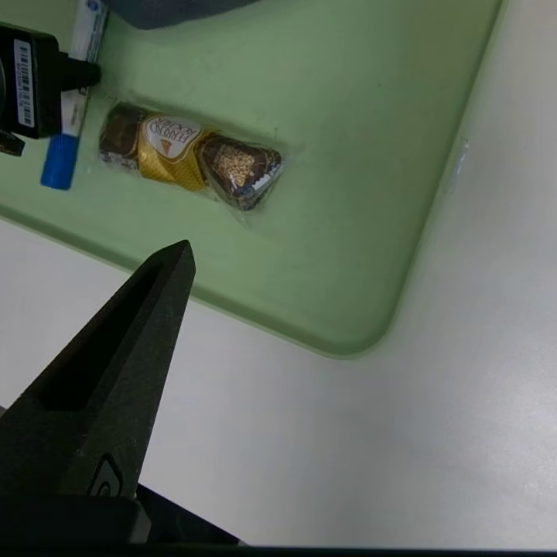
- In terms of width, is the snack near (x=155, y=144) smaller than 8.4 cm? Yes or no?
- yes
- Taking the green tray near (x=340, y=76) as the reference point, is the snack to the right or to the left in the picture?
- left
